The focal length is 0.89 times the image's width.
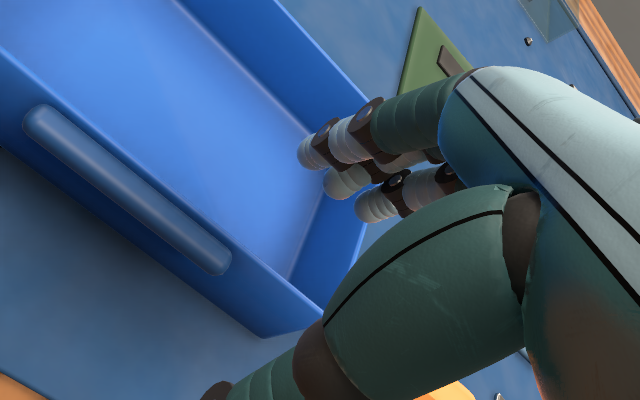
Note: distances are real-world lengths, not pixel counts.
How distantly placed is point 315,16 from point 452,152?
10.93 inches

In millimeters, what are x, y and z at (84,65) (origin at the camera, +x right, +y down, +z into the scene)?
(-94, -54, 229)

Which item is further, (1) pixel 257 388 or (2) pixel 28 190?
(2) pixel 28 190

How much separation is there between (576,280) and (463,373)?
1.07 inches

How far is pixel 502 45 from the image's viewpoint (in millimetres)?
571

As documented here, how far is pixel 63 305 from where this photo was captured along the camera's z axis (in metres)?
0.197

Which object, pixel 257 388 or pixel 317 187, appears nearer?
pixel 257 388

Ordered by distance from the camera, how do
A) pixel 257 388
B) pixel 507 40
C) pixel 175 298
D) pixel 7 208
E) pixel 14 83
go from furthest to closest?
pixel 507 40, pixel 175 298, pixel 7 208, pixel 14 83, pixel 257 388

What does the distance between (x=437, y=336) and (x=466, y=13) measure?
506mm

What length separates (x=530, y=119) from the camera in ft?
0.298

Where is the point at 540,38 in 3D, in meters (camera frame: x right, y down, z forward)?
(0.256, -0.188, 0.665)

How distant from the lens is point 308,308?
21.6cm

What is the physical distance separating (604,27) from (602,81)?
0.614 feet

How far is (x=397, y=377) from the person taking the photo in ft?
0.282

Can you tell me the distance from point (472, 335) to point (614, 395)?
2.2cm

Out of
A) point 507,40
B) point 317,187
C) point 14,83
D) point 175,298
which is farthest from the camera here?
point 507,40

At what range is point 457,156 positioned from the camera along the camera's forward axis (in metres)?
0.102

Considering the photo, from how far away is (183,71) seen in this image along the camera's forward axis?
0.867 feet

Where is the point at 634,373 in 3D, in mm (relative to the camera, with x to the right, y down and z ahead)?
(32, 18, 58)

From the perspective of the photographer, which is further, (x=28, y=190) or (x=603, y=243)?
(x=28, y=190)

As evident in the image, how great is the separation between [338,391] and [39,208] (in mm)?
152

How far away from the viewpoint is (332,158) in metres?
0.171

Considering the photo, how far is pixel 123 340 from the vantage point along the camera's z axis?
207 millimetres
